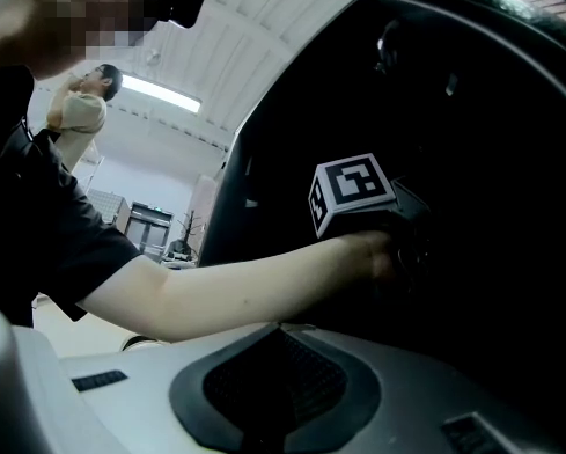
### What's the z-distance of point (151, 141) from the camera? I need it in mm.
2370 mm.

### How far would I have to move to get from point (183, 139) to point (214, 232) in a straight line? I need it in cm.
316.1 cm.

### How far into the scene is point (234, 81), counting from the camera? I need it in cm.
171.0 cm.

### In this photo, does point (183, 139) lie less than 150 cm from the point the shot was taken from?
No.

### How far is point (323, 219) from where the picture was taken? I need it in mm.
183 mm.

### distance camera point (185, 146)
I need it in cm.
262.8 cm.

